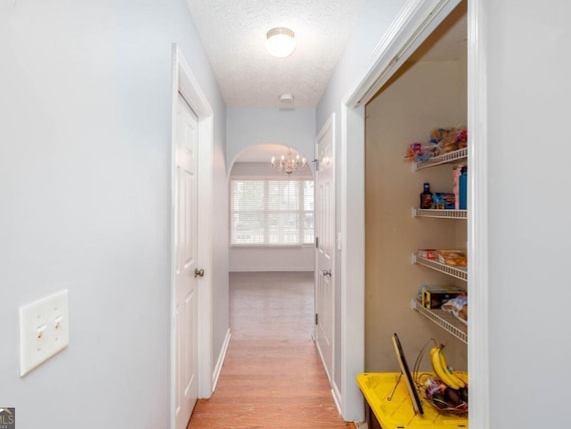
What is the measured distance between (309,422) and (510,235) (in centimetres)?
192

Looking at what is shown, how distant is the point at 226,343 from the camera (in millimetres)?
3149

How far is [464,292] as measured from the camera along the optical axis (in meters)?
2.16

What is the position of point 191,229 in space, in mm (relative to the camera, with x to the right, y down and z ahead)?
(-654, 103, 2109)

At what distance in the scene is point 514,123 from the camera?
0.67 metres

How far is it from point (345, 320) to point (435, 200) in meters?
1.06

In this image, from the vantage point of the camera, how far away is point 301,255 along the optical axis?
296 inches

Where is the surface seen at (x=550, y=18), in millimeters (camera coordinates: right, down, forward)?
(482, -358, 589)

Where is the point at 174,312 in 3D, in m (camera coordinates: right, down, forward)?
(-0.53, 0.47, 1.46)

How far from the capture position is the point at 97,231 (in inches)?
31.3

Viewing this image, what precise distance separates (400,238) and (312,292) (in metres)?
3.34

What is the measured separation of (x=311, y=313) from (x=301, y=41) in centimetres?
339

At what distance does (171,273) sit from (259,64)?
5.77 ft

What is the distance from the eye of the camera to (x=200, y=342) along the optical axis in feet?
7.44

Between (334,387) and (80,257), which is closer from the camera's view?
(80,257)

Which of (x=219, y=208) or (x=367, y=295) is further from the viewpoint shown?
(x=219, y=208)

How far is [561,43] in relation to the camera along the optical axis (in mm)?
569

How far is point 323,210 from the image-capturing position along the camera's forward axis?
2933mm

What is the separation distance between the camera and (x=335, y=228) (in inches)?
93.4

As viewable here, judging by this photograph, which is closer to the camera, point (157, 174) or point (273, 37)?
point (157, 174)

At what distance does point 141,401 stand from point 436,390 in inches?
58.9

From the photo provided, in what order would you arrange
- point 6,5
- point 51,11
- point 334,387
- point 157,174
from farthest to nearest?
point 334,387, point 157,174, point 51,11, point 6,5

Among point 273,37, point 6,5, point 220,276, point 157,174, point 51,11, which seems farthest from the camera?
point 220,276
